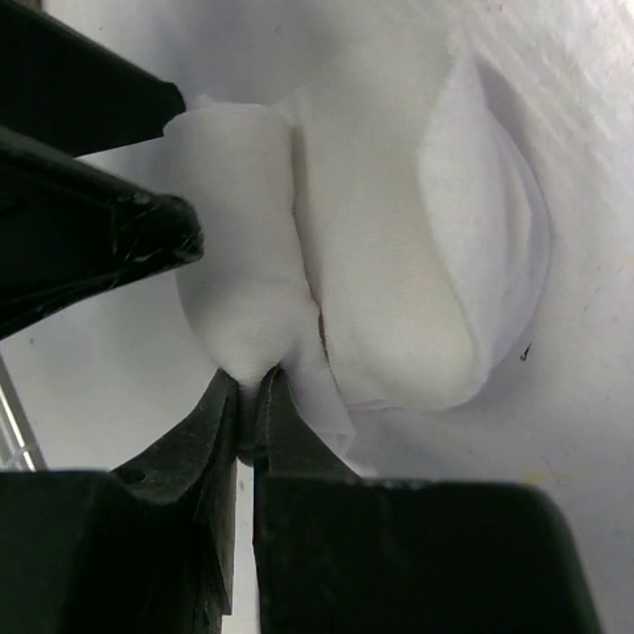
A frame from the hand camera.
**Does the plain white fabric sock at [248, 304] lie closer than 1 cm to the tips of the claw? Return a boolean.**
False

